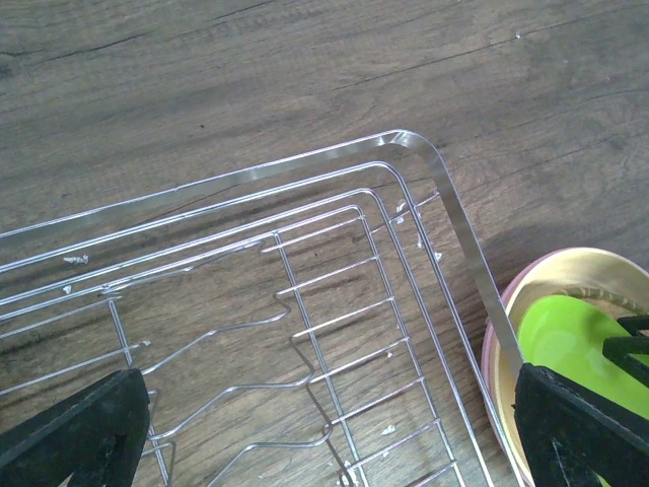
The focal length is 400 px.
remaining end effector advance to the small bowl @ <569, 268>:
20.1 cm
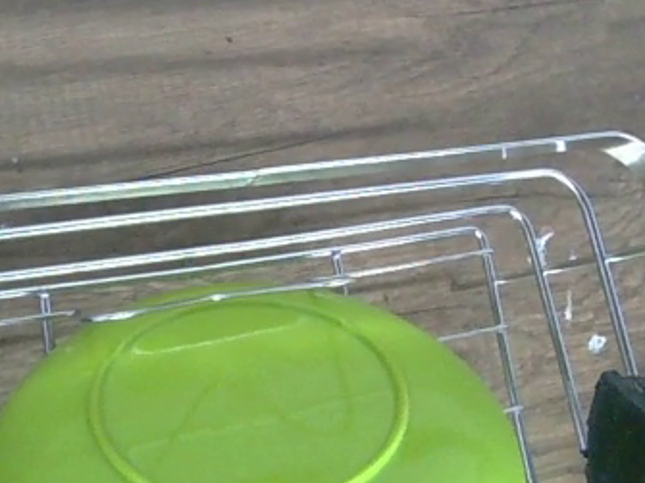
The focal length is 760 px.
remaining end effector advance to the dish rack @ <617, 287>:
20.7 cm
